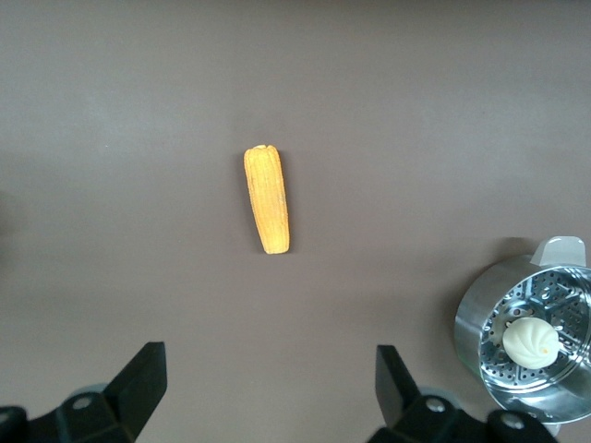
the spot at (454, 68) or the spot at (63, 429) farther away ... The spot at (454, 68)
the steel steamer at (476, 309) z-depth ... 0.518 m
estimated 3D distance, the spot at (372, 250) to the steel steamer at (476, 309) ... 0.171 m
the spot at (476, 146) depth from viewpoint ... 0.537 m
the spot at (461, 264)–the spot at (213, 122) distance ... 0.437 m
